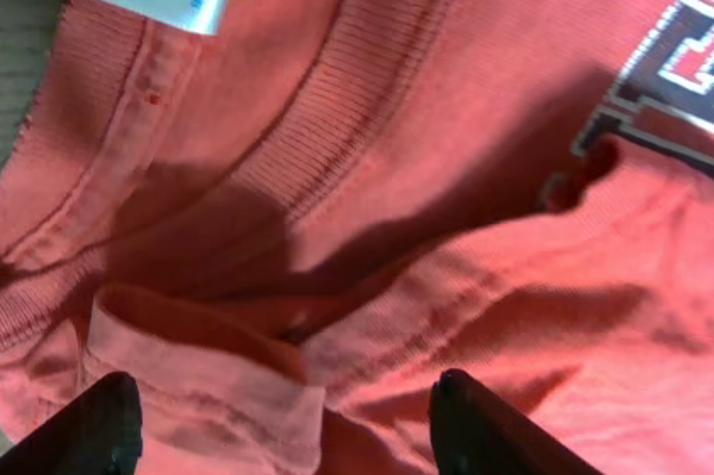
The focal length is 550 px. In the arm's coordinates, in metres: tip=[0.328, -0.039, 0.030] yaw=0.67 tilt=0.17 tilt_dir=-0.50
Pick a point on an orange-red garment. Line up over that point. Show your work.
Orange-red garment: pixel (262, 234)
Going straight down, the gripper lands at: (272, 252)
Gap right in the picture ≈ -0.002 m
Gap up in the picture ≈ 0.005 m
Picture right, in the arm's axes = (cos(yaw), sin(yaw)) = (cos(0.67), sin(0.67)) = (0.784, 0.621)
Picture up, in the arm's axes = (-sin(yaw), cos(yaw)) = (-0.621, 0.784)
Move = gap right * picture right + gap up * picture up = -0.002 * (0.784, 0.621) + 0.005 * (-0.621, 0.784) = (-0.005, 0.003) m
Target = tip + move = (0.328, -0.039) + (-0.005, 0.003) = (0.323, -0.036) m
Distance to move = sqrt((-0.005)^2 + 0.003^2) = 0.006 m
Lined up before moving (within 0.02 m)? 0.006 < 0.02, so yes
